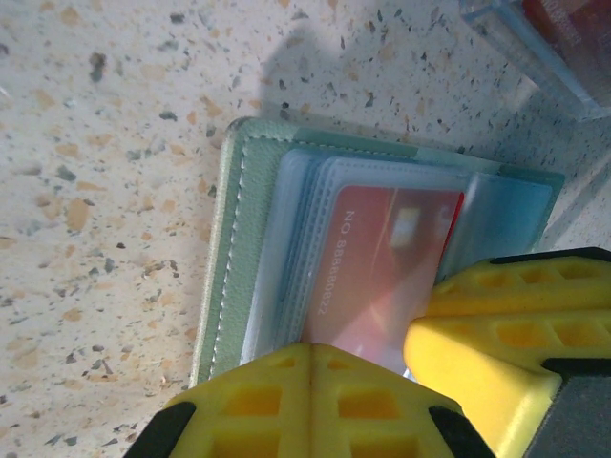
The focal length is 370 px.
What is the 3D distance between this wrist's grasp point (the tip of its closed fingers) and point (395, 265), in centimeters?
3.5

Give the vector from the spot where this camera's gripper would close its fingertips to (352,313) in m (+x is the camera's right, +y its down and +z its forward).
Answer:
(0.011, -0.011, 0.007)

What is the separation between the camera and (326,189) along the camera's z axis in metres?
0.079

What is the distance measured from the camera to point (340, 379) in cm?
7.3

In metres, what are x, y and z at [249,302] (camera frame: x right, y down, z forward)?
(-0.012, 0.017, 0.083)

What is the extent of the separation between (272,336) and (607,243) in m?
0.286

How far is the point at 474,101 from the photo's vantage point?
114mm

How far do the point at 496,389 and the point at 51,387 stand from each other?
95 millimetres

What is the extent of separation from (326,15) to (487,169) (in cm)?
8.1

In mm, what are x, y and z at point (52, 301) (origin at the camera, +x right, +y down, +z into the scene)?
(-46, 13, 66)

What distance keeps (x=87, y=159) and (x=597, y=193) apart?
9.95 inches

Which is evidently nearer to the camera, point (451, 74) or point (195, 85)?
point (195, 85)

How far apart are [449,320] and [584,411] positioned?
0.117ft

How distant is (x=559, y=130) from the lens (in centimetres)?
15.5

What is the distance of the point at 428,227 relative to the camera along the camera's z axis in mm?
106

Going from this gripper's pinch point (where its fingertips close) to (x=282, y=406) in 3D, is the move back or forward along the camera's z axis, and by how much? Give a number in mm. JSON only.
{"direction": "back", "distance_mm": 29}

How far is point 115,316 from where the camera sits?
0.243 feet

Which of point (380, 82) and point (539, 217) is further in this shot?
point (539, 217)

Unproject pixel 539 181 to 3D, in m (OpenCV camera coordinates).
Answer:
(0.095, -0.019, 0.149)

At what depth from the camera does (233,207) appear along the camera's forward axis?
74 mm

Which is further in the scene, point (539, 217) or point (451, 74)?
point (539, 217)

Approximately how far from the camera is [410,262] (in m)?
0.107

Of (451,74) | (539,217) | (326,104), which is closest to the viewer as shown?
(326,104)

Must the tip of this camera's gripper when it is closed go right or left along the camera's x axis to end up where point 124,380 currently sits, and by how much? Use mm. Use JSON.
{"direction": "left", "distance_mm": 41}

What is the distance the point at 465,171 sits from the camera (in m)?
0.113

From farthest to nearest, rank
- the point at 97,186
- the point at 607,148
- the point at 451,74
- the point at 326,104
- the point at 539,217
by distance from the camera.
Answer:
1. the point at 607,148
2. the point at 539,217
3. the point at 451,74
4. the point at 326,104
5. the point at 97,186

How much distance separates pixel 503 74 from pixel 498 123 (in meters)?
0.016
